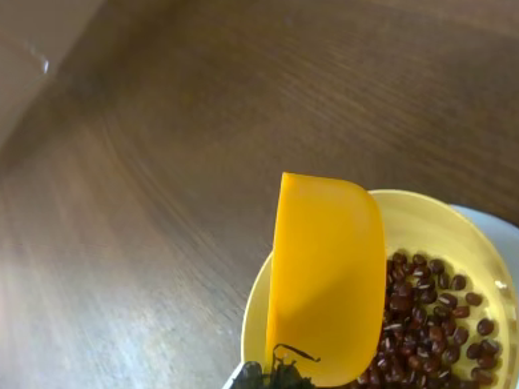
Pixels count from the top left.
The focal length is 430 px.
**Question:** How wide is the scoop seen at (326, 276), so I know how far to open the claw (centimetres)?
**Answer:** Around 3.3cm across.

